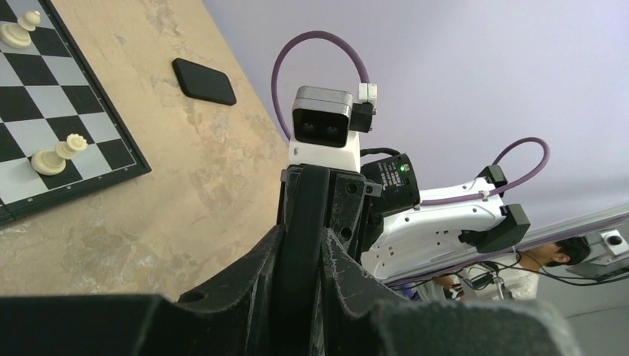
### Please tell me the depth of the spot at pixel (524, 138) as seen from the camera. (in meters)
0.764m

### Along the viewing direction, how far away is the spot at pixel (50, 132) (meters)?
0.320m

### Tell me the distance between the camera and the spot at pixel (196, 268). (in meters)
0.442m

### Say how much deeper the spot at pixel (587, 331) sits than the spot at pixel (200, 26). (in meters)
1.850m

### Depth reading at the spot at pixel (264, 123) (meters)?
0.800m

